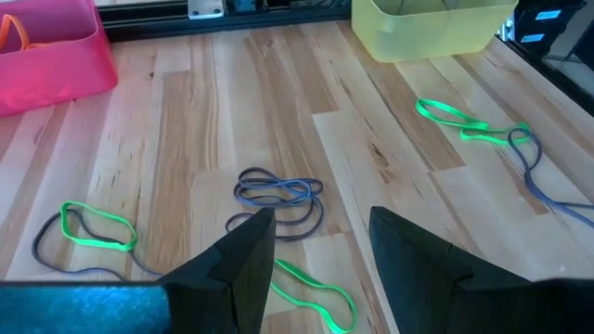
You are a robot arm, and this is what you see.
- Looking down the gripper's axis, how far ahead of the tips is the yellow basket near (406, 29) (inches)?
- About 12.0 inches, forward only.
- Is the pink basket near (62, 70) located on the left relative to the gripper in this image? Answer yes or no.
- Yes
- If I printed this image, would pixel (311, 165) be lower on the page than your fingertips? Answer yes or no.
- No.
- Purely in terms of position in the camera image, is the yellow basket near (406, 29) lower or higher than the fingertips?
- In the camera image, the yellow basket near (406, 29) appears higher than the fingertips.
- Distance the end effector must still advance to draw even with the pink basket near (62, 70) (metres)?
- 0.232 metres ahead.
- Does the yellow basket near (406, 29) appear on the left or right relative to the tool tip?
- The answer is right.
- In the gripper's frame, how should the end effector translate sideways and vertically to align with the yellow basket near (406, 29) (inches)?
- It's 4.7 inches to the right and 3.6 inches up.
